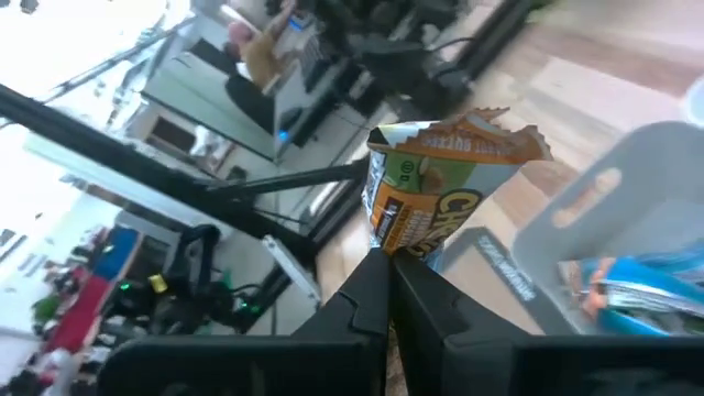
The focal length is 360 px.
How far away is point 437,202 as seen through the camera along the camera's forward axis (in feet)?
0.305

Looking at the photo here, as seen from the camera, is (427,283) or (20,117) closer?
(427,283)

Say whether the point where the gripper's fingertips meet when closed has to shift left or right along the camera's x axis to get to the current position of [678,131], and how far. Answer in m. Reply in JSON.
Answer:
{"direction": "right", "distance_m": 0.206}

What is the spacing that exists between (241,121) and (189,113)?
18.42 inches

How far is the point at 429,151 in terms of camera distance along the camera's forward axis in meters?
0.084

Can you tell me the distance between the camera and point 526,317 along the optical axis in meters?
0.327

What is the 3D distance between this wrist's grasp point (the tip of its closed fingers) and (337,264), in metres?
0.531

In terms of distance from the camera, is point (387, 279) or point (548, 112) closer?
point (387, 279)

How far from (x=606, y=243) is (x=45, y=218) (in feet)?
13.737

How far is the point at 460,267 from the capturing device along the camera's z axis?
416 mm

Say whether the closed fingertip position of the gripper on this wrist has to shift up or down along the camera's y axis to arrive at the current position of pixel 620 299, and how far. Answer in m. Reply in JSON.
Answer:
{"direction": "down", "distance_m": 0.050}

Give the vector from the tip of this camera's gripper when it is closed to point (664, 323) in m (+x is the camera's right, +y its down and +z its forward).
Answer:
(0.188, 0.060, 0.114)

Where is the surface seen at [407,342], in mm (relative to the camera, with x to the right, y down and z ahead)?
(13, 33, 81)

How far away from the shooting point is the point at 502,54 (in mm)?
544

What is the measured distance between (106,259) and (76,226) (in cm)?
55.9

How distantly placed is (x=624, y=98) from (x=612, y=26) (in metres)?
0.117

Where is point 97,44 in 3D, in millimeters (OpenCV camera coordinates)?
(-2384, -1456, 3304)

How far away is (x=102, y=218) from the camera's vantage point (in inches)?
134.79

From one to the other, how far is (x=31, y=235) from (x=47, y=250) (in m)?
0.179

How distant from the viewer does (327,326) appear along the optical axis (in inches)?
2.37

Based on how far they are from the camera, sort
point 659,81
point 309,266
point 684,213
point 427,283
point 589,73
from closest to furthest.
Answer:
point 427,283 → point 684,213 → point 659,81 → point 589,73 → point 309,266

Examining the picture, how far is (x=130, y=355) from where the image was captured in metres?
0.035

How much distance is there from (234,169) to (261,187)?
3.178 meters

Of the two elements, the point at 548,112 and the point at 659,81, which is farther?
the point at 548,112

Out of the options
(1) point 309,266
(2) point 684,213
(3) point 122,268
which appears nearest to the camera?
(2) point 684,213

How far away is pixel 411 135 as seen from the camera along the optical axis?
0.275 feet

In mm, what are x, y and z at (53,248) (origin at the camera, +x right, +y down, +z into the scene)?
(-2729, 443, 3223)
